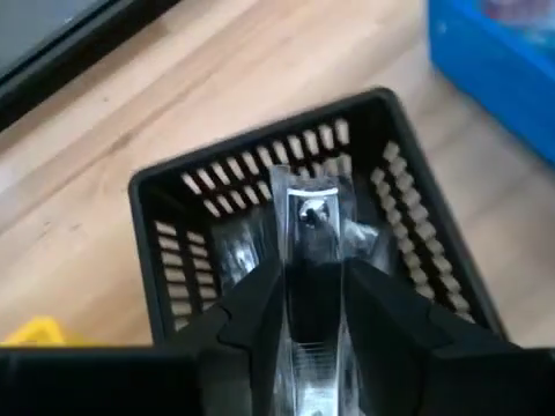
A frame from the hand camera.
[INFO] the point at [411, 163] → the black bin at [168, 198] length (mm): 100
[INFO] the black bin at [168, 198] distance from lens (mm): 161
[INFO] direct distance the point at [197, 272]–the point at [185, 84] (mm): 120
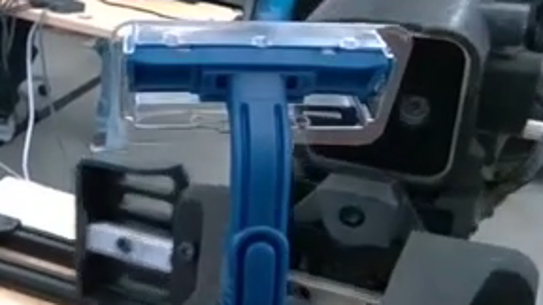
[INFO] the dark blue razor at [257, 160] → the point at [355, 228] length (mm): 89
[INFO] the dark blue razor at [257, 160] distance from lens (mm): 92
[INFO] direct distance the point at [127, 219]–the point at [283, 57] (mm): 116
